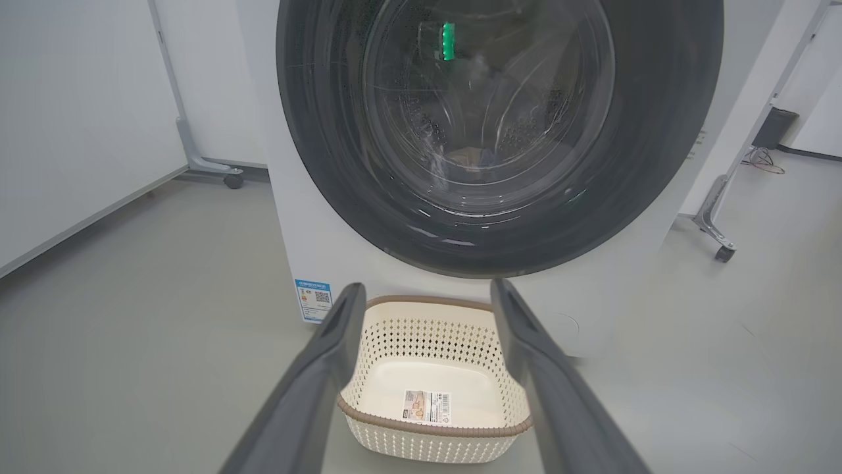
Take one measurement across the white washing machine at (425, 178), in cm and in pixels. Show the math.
Actual size ≈ 56.2 cm
Edges: (271, 178), (693, 178)
Size in the image = 693 - 271 = 422 px
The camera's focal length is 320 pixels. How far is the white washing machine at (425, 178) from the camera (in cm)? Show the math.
Depth = focal length × actual size / size in the image = 320 × 56.2 / 422 = 42.6 cm
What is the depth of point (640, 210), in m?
0.384
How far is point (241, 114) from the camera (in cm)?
90.8
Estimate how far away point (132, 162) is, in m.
0.834
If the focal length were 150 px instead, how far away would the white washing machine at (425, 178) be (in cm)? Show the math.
Depth = focal length × actual size / size in the image = 150 × 56.2 / 422 = 20.0 cm
